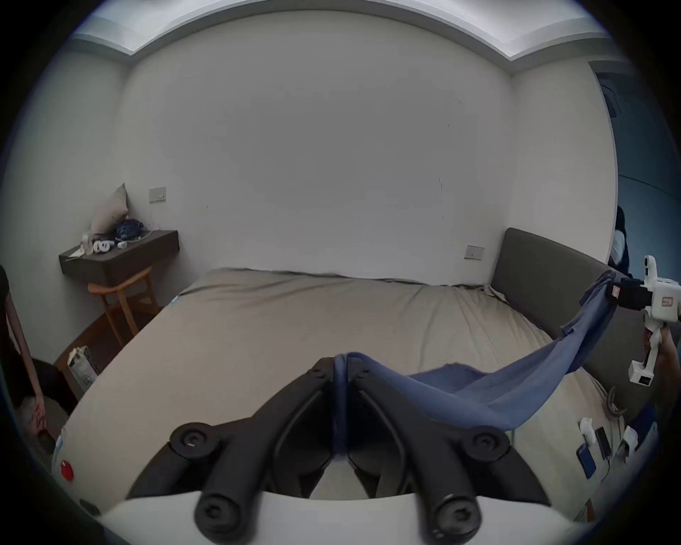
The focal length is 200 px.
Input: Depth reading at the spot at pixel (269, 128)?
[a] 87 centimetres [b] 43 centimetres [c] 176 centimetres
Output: a
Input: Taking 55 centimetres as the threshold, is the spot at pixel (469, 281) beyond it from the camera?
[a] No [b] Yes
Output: b
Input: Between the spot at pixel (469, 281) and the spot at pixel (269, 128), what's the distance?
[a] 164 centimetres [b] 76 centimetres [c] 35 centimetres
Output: a
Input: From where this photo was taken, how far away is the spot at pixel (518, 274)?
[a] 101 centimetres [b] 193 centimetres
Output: a
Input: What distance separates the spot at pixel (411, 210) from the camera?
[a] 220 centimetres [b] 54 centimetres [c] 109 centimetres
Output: c
